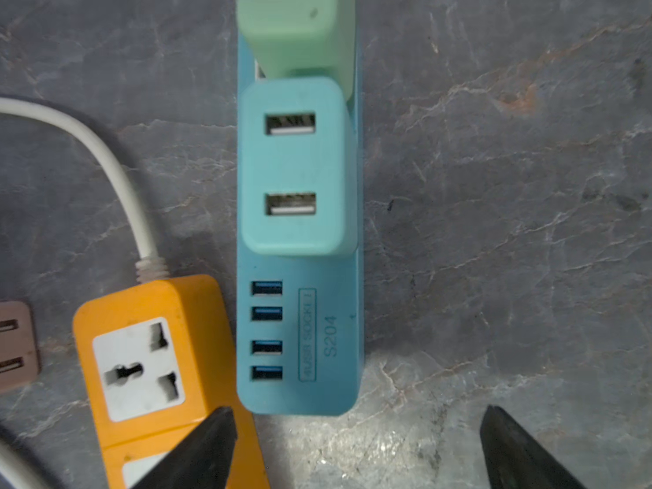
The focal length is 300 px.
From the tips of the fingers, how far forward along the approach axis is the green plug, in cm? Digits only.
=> 2.5
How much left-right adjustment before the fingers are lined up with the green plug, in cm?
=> left 1.3
